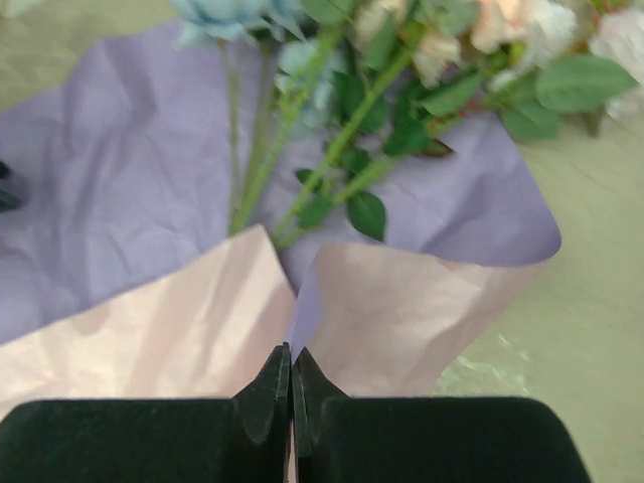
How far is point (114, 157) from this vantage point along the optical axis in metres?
0.364

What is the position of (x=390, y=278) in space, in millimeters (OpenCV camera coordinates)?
(45, 24, 289)

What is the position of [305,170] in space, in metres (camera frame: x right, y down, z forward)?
(-0.014, -0.057, 0.350)

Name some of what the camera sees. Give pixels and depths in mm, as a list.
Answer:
- paper [386, 313]: 291 mm

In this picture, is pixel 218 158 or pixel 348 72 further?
pixel 218 158

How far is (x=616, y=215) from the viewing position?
33.0 cm

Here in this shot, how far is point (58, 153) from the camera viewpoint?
1.211 ft

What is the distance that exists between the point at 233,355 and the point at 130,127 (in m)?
0.212

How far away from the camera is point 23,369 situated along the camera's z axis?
344mm

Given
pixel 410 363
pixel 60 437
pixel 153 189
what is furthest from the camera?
pixel 153 189

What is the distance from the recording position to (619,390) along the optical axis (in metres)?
0.318

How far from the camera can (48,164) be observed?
1.213ft

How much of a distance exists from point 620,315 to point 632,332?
1.4 centimetres

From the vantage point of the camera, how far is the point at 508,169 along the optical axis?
338 millimetres

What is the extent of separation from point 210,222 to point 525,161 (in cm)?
25.1

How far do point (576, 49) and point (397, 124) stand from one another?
0.125 meters

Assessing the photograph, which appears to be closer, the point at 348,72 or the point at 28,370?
the point at 348,72

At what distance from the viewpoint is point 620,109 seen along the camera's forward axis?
0.299m
